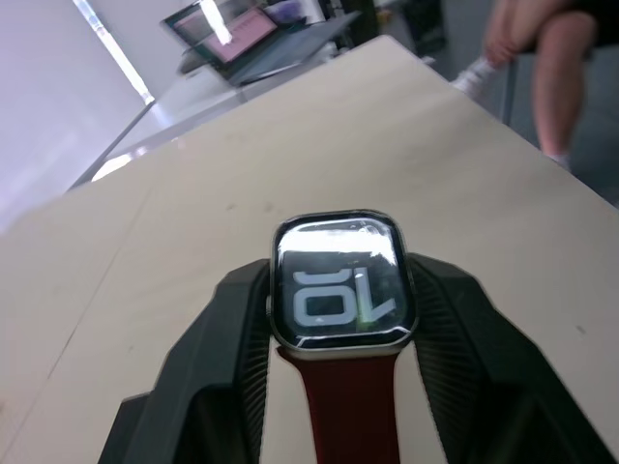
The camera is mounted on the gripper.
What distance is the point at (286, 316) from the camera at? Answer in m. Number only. 0.087
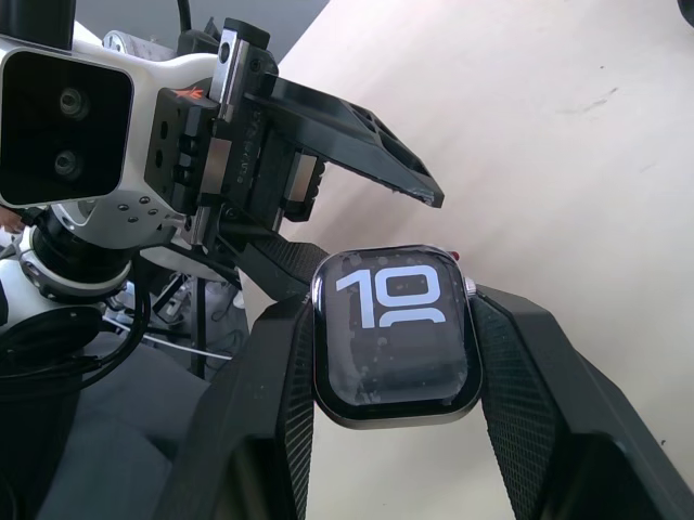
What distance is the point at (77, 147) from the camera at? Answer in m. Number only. 0.119
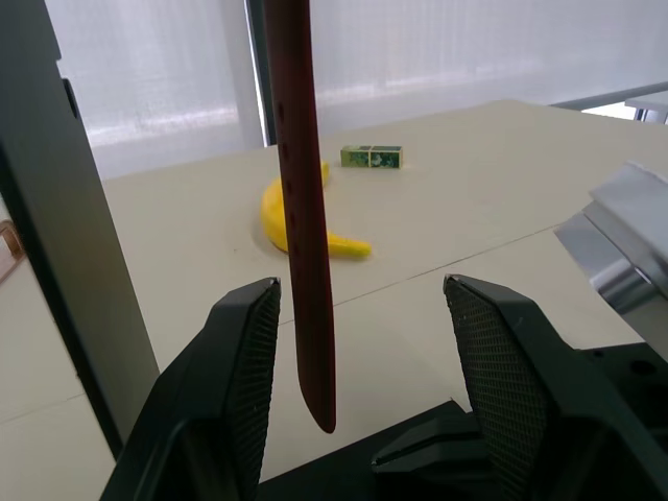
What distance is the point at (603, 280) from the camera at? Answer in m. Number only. 0.101
